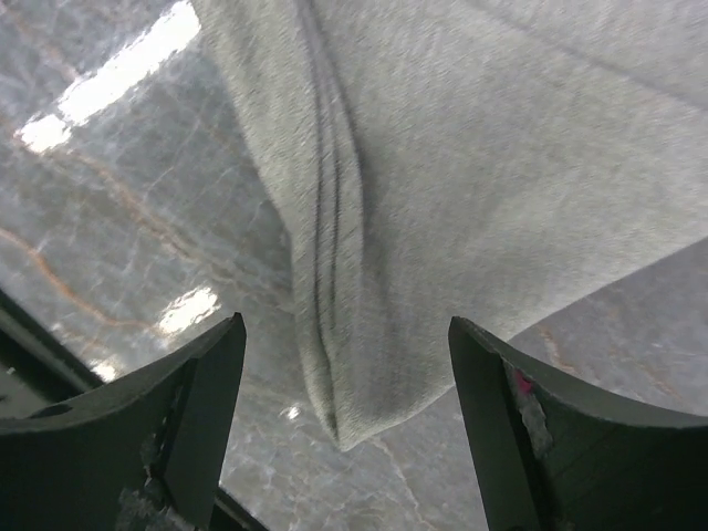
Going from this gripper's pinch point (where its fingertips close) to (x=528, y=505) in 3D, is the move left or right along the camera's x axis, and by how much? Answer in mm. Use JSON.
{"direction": "right", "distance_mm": 37}

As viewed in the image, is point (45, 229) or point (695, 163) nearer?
point (45, 229)

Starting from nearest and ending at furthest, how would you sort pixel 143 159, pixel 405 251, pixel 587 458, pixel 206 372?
pixel 587 458, pixel 206 372, pixel 143 159, pixel 405 251

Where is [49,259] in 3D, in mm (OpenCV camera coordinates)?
(-113, -3, 159)

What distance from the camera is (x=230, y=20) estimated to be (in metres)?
0.140

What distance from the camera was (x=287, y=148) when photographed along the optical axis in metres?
0.149

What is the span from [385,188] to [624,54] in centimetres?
10.1

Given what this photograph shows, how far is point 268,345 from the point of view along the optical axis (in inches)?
7.17

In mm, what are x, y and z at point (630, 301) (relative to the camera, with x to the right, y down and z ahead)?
(128, 16, 197)

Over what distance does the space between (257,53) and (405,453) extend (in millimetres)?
185

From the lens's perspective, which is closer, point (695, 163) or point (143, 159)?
point (143, 159)

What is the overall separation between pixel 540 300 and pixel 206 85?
0.157 m

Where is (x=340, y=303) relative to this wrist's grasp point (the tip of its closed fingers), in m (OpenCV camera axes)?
(-0.003, -0.006, 0.018)

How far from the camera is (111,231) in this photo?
0.520 feet

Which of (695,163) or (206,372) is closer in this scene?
(206,372)

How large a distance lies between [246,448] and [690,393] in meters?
0.225

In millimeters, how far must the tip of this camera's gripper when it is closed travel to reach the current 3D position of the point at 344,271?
24

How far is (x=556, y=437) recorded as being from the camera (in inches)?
2.88

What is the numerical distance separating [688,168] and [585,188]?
0.045 metres

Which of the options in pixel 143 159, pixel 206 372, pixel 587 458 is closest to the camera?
pixel 587 458

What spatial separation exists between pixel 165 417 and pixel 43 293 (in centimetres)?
11.3

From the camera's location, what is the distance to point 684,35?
0.158m

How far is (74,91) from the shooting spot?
0.142 metres

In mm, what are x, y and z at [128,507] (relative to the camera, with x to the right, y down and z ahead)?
(-38, 41, 73)

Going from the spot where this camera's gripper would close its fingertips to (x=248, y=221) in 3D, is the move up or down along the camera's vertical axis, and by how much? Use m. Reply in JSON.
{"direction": "up", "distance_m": 0.038}

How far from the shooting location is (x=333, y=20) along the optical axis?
0.143m

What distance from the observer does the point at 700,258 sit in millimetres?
193
